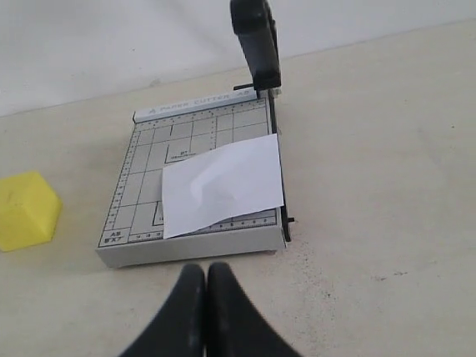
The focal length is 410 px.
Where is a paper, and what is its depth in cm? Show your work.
Location: (230, 181)
Endpoints: (163, 202), (279, 167)
Span in the image = sqrt((279 - 163)**2 + (202 - 167)**2) = 121 px
Physical span ~ 12.0 cm
Depth = focal length * physical span / span in the image = 410 * 12.0 / 121 = 40.7 cm
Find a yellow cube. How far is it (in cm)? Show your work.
Location: (19, 208)
Endpoints: (9, 177), (25, 246)
Span in the image = sqrt((25 - 9)**2 + (246 - 177)**2) = 71 px
Physical span ~ 8.1 cm
Depth = focal length * physical span / span in the image = 410 * 8.1 / 71 = 46.8 cm
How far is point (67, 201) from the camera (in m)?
0.52
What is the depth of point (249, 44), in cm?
22.4
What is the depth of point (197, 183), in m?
0.42
